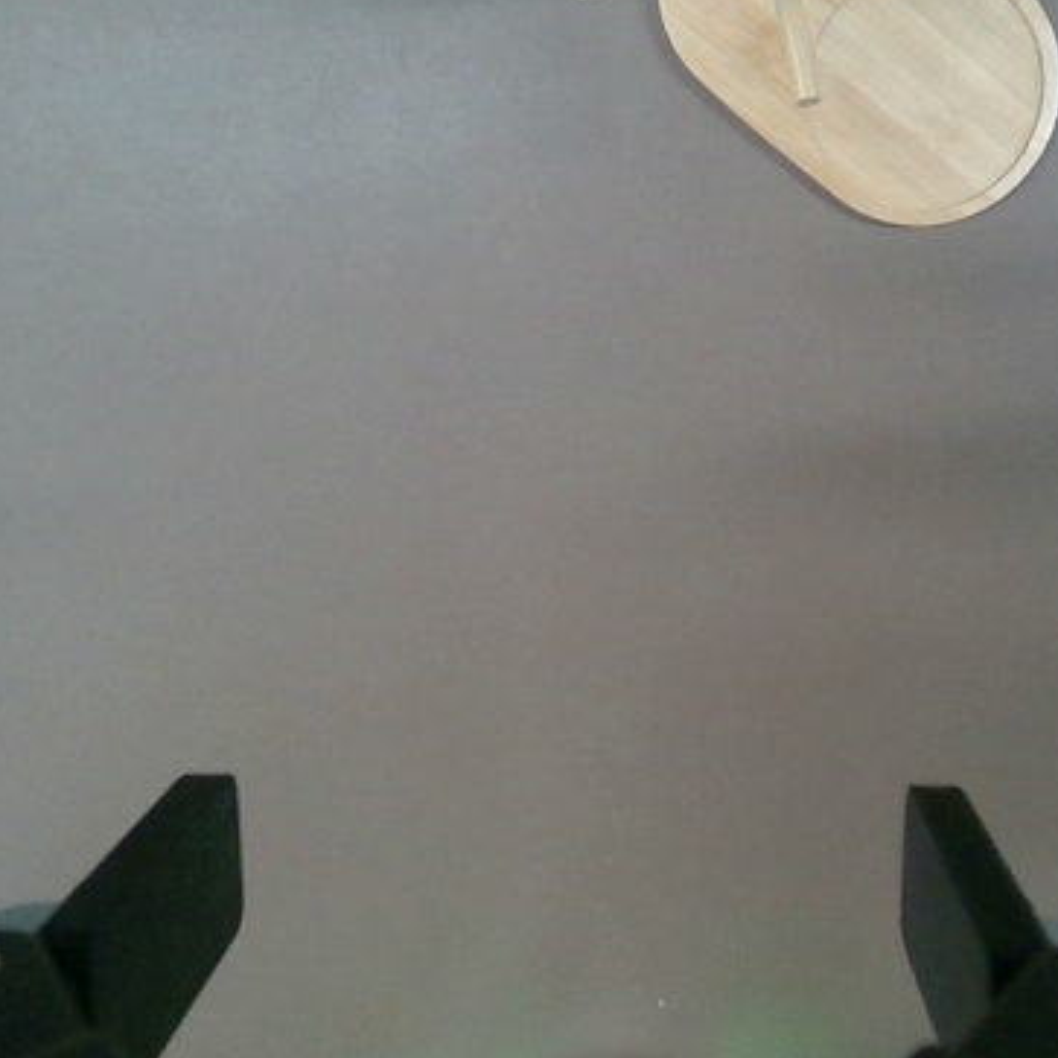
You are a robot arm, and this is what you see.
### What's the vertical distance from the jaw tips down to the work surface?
45.3 centimetres.

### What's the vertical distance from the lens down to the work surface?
59.9 centimetres.

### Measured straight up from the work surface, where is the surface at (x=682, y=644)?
0.0 centimetres.

